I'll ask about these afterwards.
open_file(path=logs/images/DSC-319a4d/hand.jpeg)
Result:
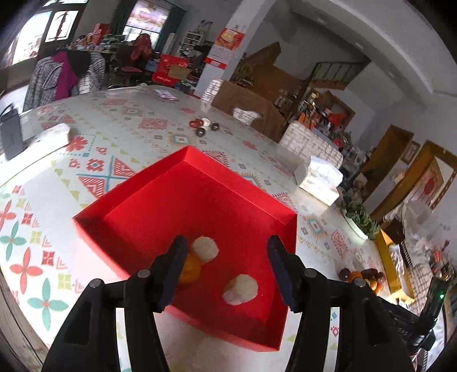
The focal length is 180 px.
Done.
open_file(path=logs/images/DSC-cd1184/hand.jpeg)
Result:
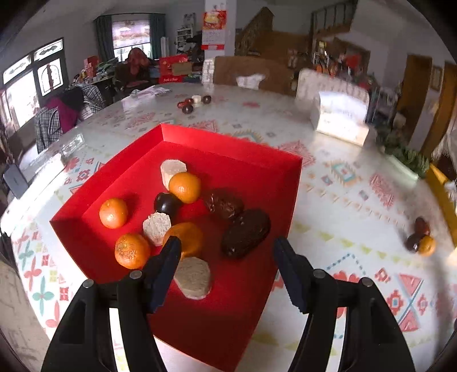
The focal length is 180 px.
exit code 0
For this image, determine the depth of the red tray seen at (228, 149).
Approx. 25 centimetres
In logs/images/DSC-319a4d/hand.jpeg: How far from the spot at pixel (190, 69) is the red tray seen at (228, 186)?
Approx. 269 centimetres
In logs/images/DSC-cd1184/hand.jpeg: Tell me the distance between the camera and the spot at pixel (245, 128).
Approx. 33 centimetres
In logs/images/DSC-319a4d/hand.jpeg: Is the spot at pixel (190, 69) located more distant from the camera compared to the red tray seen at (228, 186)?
Yep
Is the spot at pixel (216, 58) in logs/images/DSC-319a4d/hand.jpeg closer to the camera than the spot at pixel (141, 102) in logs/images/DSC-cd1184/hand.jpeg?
Nope
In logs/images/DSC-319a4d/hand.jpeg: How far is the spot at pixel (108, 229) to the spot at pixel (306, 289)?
Approx. 19 centimetres
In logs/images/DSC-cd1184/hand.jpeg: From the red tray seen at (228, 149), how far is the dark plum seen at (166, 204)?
Approx. 12 centimetres
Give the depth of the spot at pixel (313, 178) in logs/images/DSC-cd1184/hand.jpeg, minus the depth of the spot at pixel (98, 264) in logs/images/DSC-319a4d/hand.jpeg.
10 centimetres
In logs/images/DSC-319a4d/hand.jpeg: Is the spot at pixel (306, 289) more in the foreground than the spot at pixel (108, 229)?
Yep
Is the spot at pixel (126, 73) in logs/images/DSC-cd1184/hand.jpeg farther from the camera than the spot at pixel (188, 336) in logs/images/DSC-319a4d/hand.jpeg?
Yep
